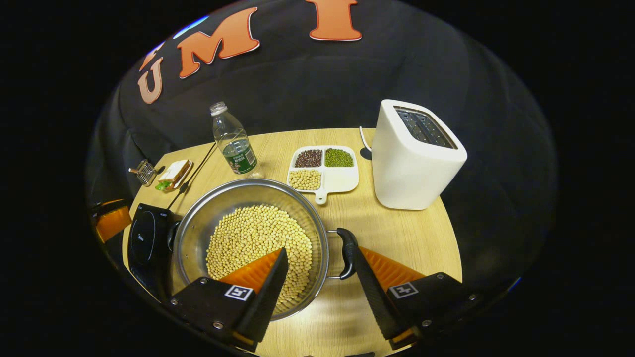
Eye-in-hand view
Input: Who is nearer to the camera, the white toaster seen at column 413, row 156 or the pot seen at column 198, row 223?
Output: white toaster
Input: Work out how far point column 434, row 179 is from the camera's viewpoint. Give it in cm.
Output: 19.6
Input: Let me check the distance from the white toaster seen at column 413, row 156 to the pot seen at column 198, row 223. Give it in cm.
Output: 38.1
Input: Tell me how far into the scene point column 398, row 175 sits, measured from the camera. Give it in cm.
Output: 21.6
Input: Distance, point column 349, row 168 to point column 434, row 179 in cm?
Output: 18.7
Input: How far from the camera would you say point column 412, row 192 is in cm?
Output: 22.8
